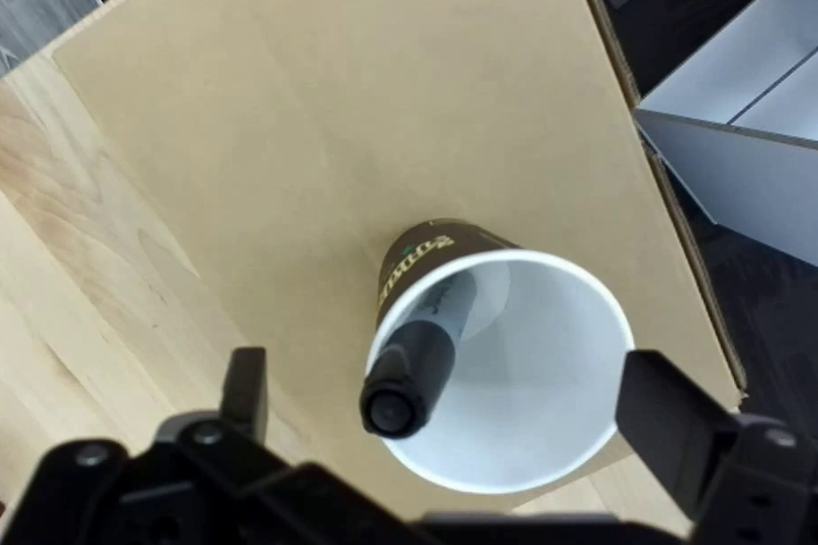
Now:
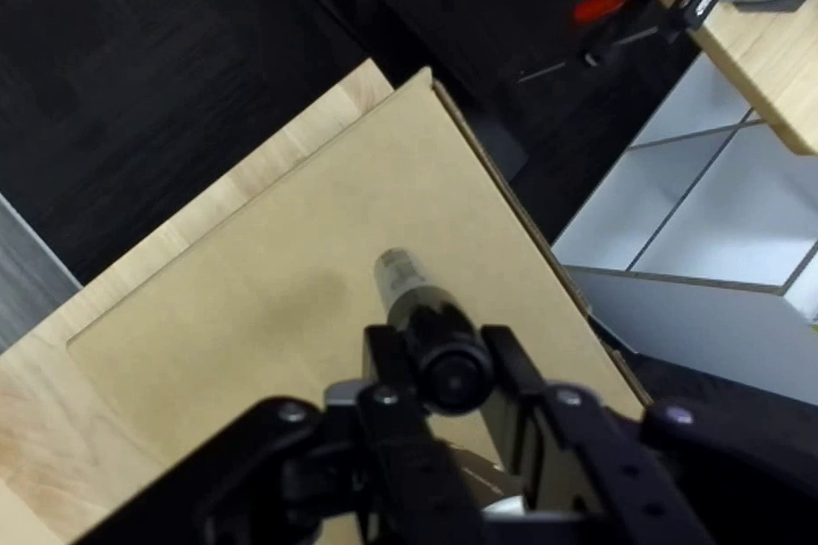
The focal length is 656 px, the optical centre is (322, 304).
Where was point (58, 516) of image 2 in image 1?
[61, 245]
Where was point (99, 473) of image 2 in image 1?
[102, 211]
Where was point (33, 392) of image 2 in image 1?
[41, 117]
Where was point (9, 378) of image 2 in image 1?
[16, 98]
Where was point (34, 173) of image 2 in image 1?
out of view
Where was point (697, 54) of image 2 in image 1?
out of view
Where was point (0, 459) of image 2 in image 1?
[8, 181]
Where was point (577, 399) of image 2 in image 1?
on the gripper
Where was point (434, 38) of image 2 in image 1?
out of view
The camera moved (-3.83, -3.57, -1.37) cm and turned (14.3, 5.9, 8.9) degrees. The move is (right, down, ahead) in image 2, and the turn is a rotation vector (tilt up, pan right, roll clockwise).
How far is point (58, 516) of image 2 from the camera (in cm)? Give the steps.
In image 1: (61, 245)
Lens distortion: small
With the camera's turn undone = (61, 245) rotated by (-14.3, -5.9, -8.9) degrees = (-20, 460)
Parallax in x = -20 - 58 = -78 px
Pixels from centre = -20 - 322 = -342 px
Depth = (focal length × move right - pixels from centre × move ahead) / parallax = (656 × (-3.83) - (-342) × (-1.37)) / (-78) = (-2512.48 - 468.54) / (-78) = -2981.02 / (-78) = 38.2 cm
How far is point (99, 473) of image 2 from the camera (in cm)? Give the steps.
In image 1: (102, 211)
Lens distortion: small
With the camera's turn undone = (102, 211) rotated by (-14.3, -5.9, -8.9) degrees = (24, 417)
Parallax in x = 24 - 99 = -75 px
Pixels from centre = 24 - 322 = -298 px
Depth = (focal length × move right - pixels from centre × move ahead) / parallax = (656 × (-3.83) - (-298) × (-1.37)) / (-75) = (-2512.48 - 408.26) / (-75) = -2920.74 / (-75) = 38.9 cm
